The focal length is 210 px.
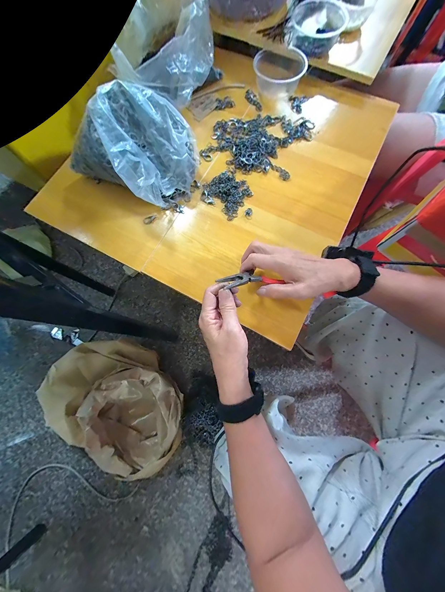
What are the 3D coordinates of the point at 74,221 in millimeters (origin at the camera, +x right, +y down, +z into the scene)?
(-295, -149, 414)

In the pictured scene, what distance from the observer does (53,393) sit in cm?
65.9

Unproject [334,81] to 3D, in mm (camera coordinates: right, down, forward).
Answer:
(251, -483, 465)

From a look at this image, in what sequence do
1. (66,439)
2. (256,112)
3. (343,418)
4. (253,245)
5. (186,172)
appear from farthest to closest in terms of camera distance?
1. (343,418)
2. (66,439)
3. (256,112)
4. (186,172)
5. (253,245)

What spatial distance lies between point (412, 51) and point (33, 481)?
84.29 inches

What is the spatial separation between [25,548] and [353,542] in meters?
1.04

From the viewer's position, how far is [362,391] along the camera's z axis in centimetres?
46.3

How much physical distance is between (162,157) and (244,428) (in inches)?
17.90

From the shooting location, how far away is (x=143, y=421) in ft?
2.51

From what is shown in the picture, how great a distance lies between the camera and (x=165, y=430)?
2.328 feet

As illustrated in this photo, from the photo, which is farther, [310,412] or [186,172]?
[310,412]

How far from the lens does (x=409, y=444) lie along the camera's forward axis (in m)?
0.36

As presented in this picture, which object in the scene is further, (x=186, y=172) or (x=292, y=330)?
(x=186, y=172)

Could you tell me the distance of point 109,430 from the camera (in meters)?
0.73

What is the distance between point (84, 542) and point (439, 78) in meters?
1.77

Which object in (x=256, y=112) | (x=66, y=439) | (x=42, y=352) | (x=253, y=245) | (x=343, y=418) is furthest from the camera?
(x=42, y=352)

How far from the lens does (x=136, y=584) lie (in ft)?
2.14

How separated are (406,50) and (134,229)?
131.2 cm

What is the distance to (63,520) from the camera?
0.69 meters

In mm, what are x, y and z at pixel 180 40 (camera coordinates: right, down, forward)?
(-81, -496, 401)

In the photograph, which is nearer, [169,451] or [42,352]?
[169,451]

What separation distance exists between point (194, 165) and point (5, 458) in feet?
3.82

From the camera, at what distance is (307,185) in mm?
408
